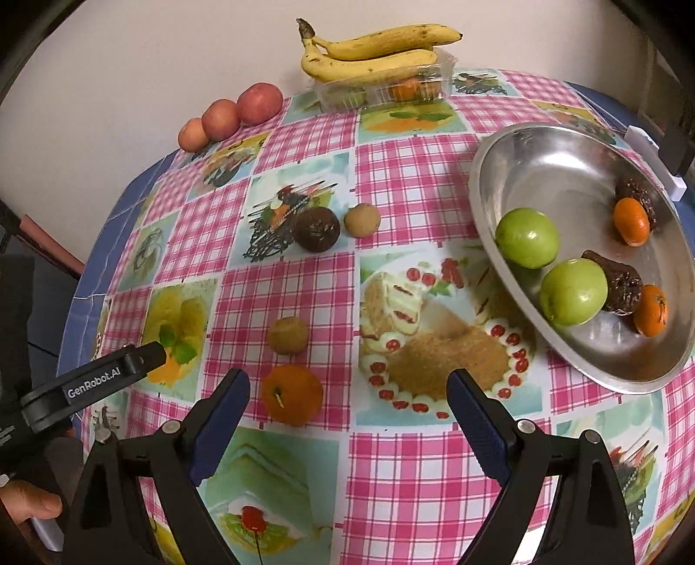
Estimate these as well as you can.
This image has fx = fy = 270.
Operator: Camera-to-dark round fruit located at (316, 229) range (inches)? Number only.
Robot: 7.1
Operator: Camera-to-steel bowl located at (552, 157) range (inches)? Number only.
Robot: 6.5
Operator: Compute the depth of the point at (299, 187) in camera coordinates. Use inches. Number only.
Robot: 9.5
